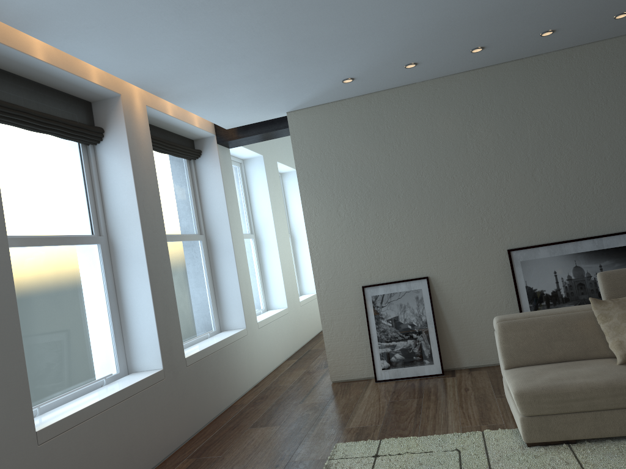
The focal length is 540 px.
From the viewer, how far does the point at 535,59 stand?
5372 mm

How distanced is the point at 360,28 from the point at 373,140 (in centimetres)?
186

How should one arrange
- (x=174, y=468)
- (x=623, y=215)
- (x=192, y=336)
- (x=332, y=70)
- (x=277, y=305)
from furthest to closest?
(x=277, y=305)
(x=192, y=336)
(x=623, y=215)
(x=332, y=70)
(x=174, y=468)

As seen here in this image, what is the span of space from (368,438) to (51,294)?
2.52 m

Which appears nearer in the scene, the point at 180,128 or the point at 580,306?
the point at 580,306

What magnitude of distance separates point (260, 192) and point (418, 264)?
10.9ft

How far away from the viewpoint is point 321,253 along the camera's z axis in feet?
19.3

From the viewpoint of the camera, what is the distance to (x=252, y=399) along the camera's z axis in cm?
571

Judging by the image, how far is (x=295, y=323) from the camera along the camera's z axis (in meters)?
8.36

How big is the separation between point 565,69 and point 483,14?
66.5 inches

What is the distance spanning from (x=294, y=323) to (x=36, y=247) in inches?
197

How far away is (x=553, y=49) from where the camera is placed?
208 inches

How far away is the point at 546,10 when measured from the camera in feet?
13.9

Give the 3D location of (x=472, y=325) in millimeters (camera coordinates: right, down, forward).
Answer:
(1624, 932, 5528)

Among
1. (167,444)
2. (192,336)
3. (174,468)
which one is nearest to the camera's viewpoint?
(174,468)

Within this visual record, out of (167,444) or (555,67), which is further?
(555,67)

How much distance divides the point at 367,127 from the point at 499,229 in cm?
172

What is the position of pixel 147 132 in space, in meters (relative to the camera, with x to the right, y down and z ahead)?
(-1.49, -0.92, 4.88)

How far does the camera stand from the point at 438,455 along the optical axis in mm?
3441

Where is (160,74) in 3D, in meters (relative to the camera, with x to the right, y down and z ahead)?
(-1.20, -1.25, 4.25)

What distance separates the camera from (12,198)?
3.69 metres

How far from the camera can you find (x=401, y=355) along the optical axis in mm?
5546

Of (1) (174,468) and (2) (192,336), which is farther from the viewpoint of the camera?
(2) (192,336)
